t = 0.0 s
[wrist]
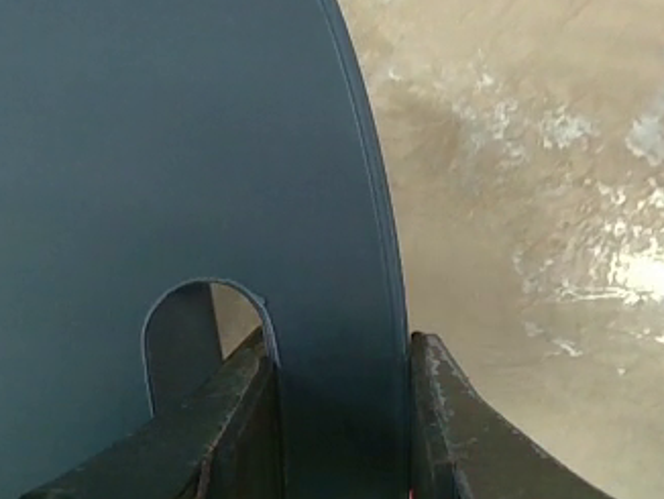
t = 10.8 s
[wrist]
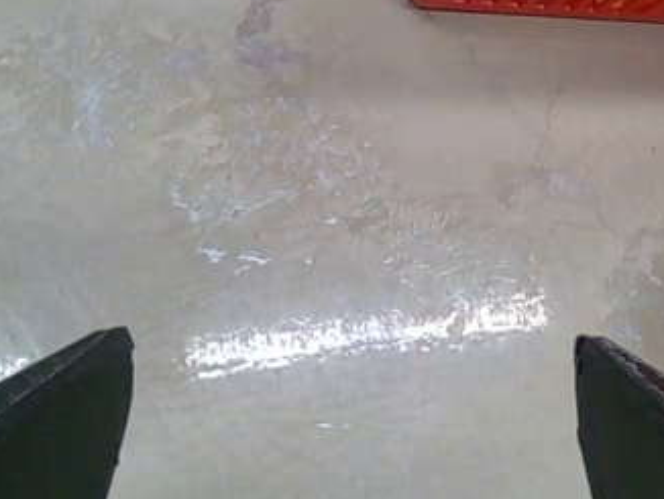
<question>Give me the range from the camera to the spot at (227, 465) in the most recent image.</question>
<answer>12.6 inches</answer>
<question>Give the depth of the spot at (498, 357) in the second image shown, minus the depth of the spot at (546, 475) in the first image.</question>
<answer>10.8 inches</answer>
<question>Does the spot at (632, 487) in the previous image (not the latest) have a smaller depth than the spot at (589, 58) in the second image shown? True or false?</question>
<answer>true</answer>
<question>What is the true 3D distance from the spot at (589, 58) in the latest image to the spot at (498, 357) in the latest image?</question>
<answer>6.7 inches</answer>
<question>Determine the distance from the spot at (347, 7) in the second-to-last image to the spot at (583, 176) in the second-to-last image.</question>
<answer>5.3 inches</answer>
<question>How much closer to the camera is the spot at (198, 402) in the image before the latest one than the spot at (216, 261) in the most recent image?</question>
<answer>9.0 inches</answer>
